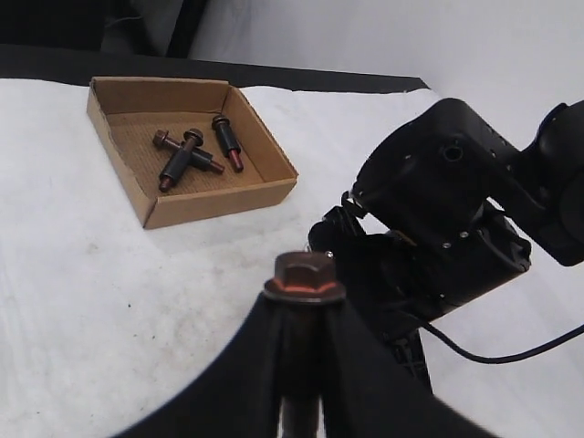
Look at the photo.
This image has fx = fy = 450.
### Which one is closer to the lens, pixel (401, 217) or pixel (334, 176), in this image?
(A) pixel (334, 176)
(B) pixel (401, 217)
B

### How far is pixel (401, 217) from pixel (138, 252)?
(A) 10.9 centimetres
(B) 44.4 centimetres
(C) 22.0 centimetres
C

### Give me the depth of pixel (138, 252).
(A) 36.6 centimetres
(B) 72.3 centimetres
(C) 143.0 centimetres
A

